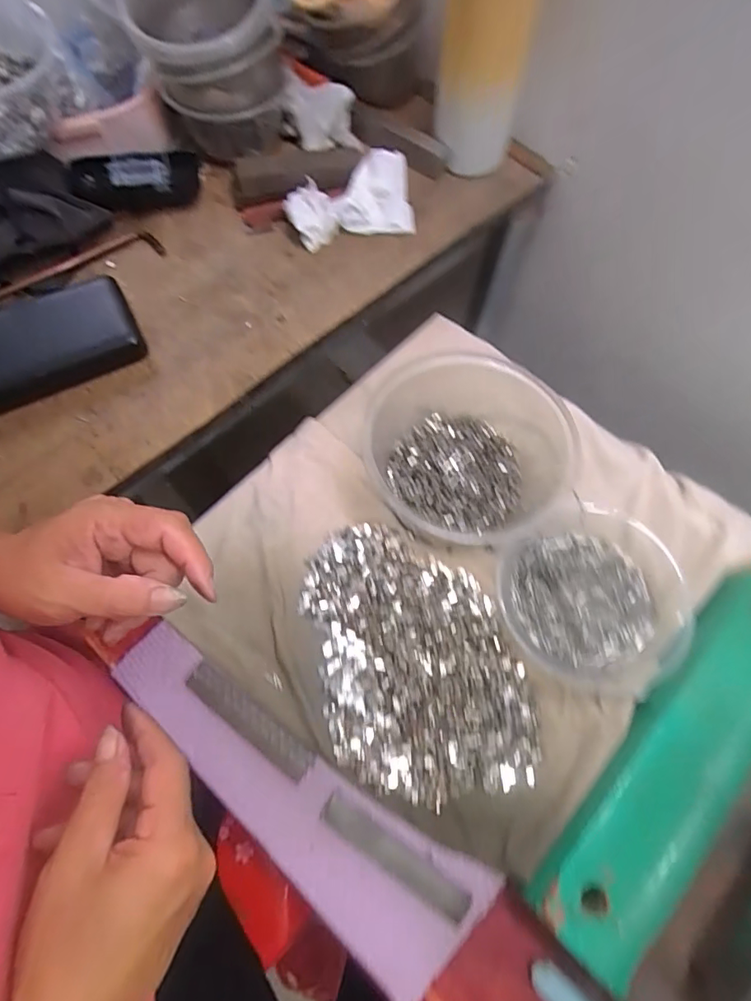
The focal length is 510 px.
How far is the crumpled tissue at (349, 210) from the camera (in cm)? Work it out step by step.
Opposite edges: (284, 213), (408, 188)
Physical span: about 11.1 cm
Apparent span = sqrt((408 - 284)^2 + (213 - 188)^2) = 126 px
Distance from the camera = focal length * physical span / apparent span = 510 * 11.1 / 126 = 44.9 cm
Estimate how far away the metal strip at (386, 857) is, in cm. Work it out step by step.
Opposite edges: (326, 801), (468, 912)
Physical span: about 11.0 cm
Apparent span = sqrt((468 - 326)^2 + (912 - 801)^2) = 180 px
Distance from the camera = focal length * physical span / apparent span = 510 * 11.0 / 180 = 31.2 cm
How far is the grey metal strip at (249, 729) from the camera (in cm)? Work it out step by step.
Opposite edges: (194, 670), (308, 771)
Physical span: about 9.9 cm
Apparent span = sqrt((308 - 194)^2 + (771 - 670)^2) = 152 px
Distance from the camera = focal length * physical span / apparent span = 510 * 9.9 / 152 = 33.2 cm
